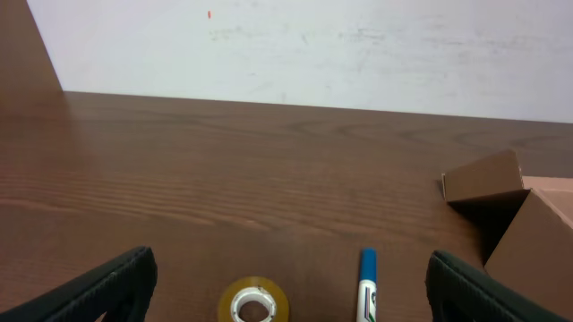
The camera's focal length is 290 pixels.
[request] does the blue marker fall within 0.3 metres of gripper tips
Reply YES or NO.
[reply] YES
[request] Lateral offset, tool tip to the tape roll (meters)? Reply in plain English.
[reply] The lateral offset of the tape roll from the gripper fingertips is 0.027 metres to the left.
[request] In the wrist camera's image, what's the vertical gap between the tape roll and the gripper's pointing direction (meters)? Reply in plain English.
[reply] The up/down offset of the tape roll from the tool axis, in the end effector's frame, is 0.128 metres down.
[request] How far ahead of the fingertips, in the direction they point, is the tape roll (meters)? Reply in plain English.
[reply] The forward distance from the fingertips along the gripper's pointing direction to the tape roll is 0.098 metres.
